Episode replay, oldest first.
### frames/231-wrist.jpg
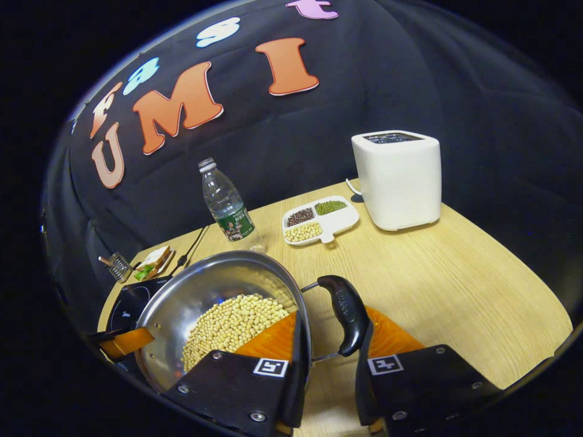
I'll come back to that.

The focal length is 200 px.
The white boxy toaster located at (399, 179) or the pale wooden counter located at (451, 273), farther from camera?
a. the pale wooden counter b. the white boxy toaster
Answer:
b. the white boxy toaster
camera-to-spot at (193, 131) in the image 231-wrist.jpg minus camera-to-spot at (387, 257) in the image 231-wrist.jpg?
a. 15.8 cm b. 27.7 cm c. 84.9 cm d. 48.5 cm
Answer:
b. 27.7 cm
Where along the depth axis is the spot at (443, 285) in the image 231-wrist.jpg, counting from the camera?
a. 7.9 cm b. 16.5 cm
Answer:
b. 16.5 cm
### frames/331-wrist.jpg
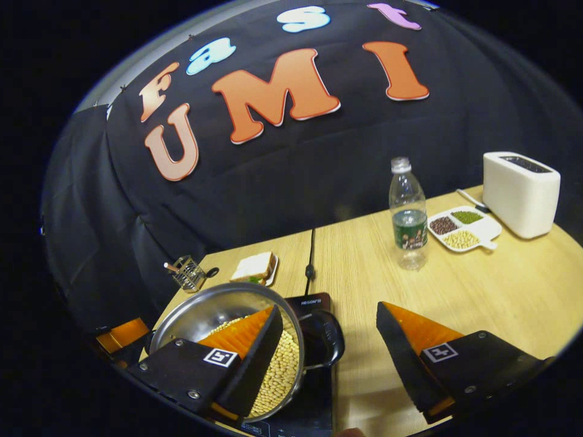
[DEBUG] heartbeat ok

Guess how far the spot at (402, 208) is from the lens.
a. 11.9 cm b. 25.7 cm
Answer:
b. 25.7 cm
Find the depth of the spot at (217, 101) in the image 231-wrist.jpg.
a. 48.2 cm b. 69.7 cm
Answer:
a. 48.2 cm
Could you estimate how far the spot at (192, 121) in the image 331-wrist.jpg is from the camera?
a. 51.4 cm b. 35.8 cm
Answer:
a. 51.4 cm
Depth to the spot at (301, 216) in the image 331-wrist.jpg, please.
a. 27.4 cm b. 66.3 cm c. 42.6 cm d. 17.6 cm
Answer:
b. 66.3 cm
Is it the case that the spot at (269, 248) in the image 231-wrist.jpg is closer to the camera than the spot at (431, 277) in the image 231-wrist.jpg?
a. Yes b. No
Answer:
b. No
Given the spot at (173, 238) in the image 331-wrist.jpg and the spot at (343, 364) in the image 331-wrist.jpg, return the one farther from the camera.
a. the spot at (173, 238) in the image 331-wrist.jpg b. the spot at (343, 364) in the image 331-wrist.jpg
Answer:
a. the spot at (173, 238) in the image 331-wrist.jpg
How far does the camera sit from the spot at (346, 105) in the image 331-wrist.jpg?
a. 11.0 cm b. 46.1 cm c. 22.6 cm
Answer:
b. 46.1 cm
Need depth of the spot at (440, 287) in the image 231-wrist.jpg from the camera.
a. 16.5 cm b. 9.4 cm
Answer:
a. 16.5 cm
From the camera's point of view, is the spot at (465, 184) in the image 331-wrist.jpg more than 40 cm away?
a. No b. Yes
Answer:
b. Yes
